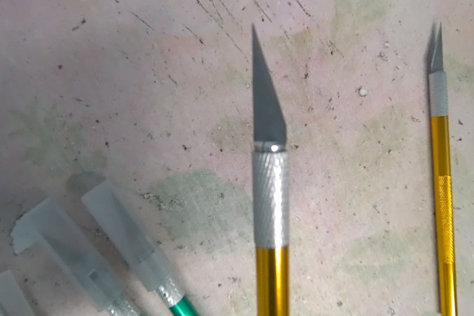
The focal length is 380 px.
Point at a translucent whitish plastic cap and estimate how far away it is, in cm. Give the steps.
Location: (142, 253)
Opposite edges: (92, 188), (165, 283)
Size in pixels = √((165 - 92)² + (283 - 188)²) = 120 px
Physical size ≈ 4.1 cm
Depth = focal length × physical size / size in pixels = 380 × 4.1 / 120 = 13.0 cm
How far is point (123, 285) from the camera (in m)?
0.136
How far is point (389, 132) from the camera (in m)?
0.176
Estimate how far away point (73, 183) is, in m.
0.134
